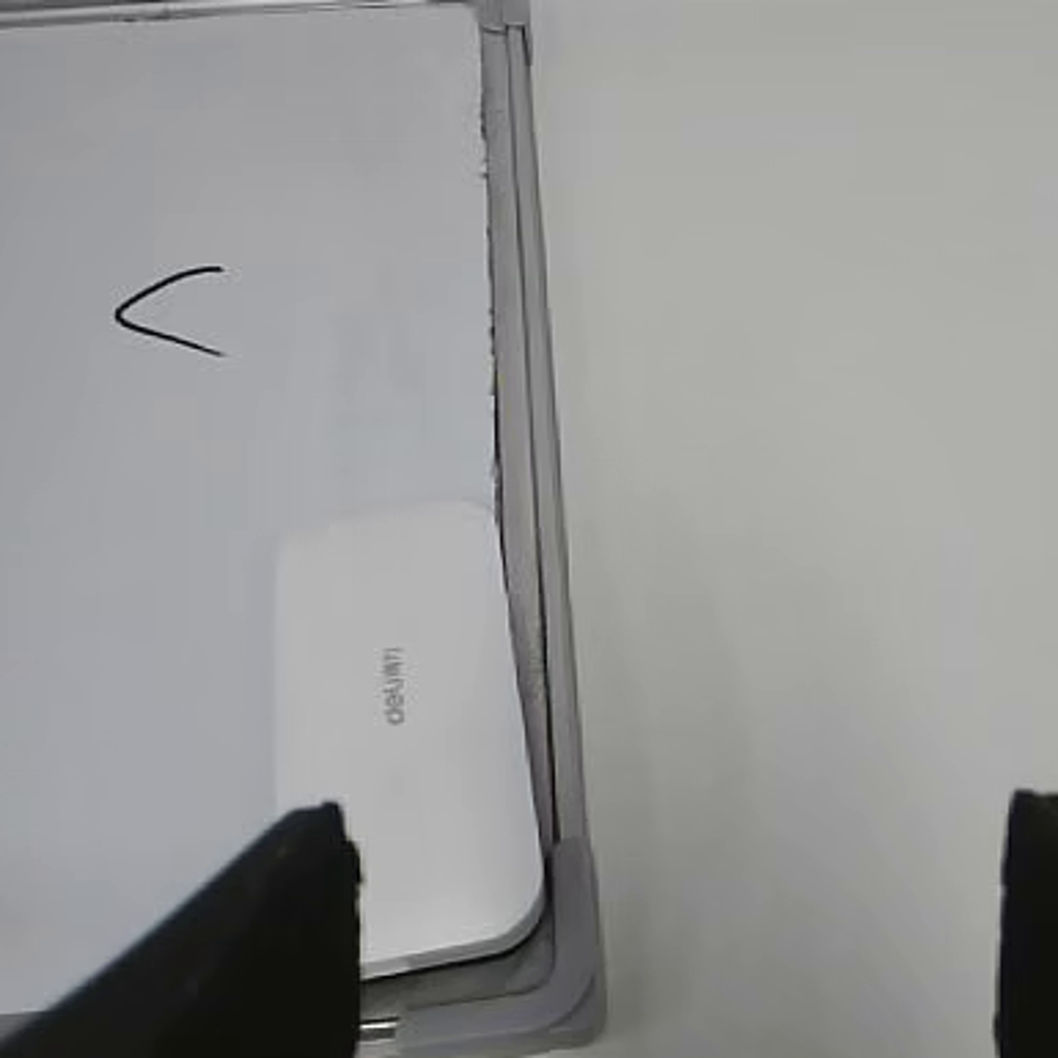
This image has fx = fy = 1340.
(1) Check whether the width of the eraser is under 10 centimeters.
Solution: yes
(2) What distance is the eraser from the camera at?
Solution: 34.1 centimeters
